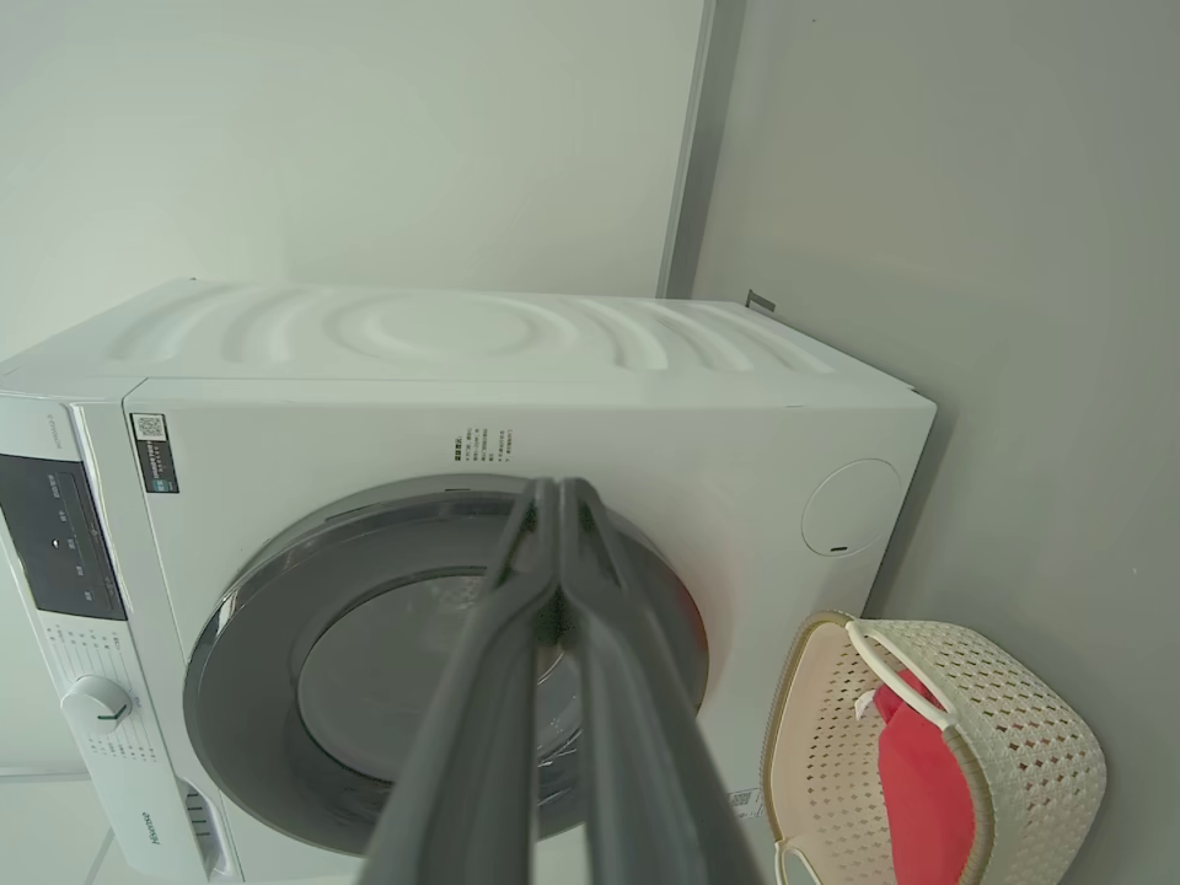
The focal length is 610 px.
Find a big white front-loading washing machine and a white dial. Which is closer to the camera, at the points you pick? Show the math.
Big white front-loading washing machine: pixel (261, 446), depth ≈ 35.8 cm
White dial: pixel (97, 702), depth ≈ 42.5 cm
Compare the depths: 35.8 < 42.5
Answer: big white front-loading washing machine
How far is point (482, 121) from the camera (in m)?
0.836
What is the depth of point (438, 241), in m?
0.893
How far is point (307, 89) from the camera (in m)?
0.785
